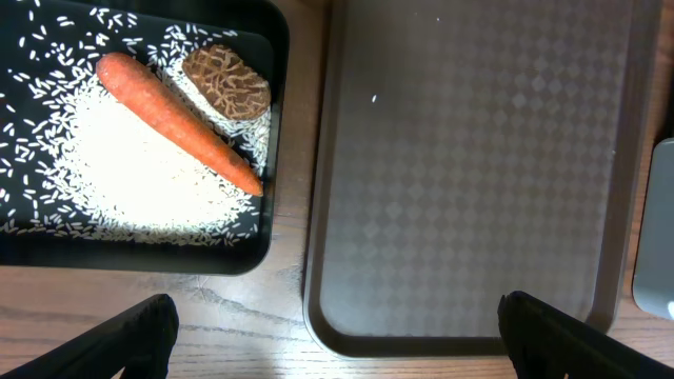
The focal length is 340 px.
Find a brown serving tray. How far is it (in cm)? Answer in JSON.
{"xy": [482, 127], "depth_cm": 29.9}
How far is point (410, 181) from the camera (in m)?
0.290
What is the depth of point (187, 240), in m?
0.260
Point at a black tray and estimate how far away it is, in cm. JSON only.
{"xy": [251, 17], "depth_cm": 24.7}
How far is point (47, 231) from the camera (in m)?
0.242
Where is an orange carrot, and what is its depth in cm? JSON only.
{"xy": [134, 85], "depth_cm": 22.1}
